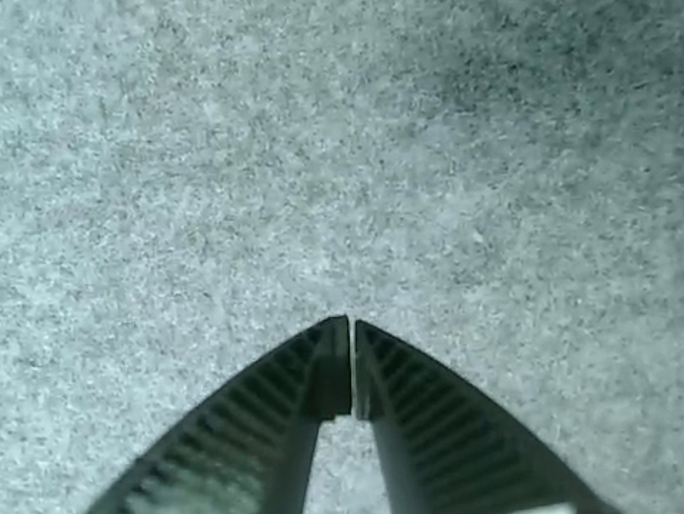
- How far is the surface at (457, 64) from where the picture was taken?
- 176 millimetres.
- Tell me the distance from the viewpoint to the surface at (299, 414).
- 106 millimetres.
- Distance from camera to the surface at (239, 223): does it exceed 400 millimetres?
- No.
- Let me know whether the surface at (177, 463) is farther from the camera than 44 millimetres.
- Yes.
